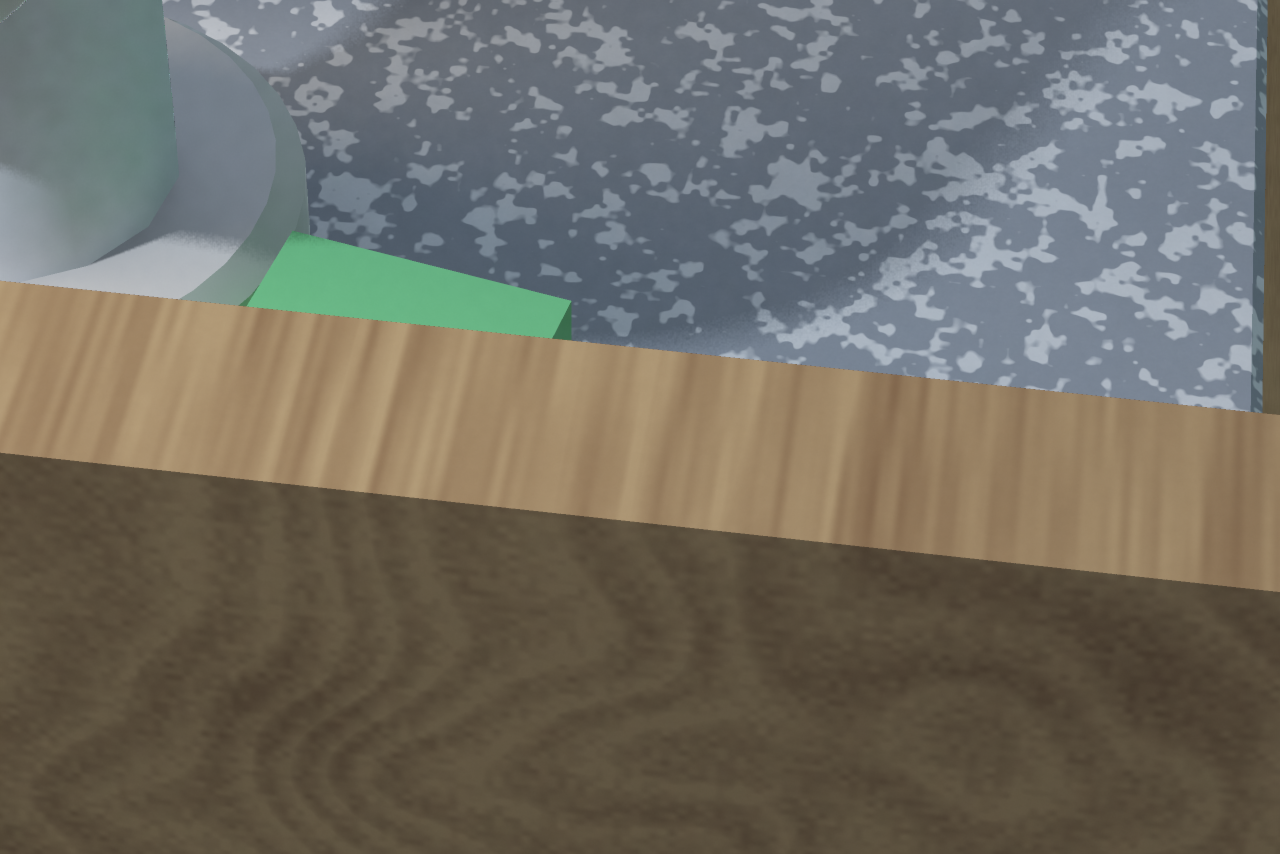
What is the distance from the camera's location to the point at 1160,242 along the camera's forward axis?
21.49 inches

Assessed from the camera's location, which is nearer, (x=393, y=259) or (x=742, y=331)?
(x=393, y=259)

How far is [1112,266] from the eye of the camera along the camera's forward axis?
0.54 metres

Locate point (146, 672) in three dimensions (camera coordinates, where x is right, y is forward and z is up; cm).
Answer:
(-4.3, 31.0, -2.2)

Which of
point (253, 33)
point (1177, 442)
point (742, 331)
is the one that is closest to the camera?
point (1177, 442)

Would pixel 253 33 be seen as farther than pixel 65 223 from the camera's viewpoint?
Yes

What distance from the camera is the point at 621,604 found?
0.967 feet

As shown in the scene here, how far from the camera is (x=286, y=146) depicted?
1.666 ft

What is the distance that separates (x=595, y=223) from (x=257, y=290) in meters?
0.08

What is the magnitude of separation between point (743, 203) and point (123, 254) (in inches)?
4.24

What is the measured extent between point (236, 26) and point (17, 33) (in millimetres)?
125

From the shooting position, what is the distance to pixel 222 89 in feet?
1.69

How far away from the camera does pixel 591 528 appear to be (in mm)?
288

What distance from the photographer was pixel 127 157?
0.48 metres

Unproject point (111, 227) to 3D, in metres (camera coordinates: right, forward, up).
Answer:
(-0.073, 0.487, 0.028)

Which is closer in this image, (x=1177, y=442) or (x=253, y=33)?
(x=1177, y=442)

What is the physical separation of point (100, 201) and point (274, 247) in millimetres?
26

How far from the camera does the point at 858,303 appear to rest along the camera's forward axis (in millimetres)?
535

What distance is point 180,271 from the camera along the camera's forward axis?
19.18 inches

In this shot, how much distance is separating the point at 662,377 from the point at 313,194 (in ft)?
0.85

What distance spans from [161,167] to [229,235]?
1.4 cm

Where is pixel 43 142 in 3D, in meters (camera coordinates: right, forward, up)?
(-0.080, 0.470, 0.038)

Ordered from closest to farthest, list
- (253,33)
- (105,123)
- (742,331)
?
(105,123) → (742,331) → (253,33)
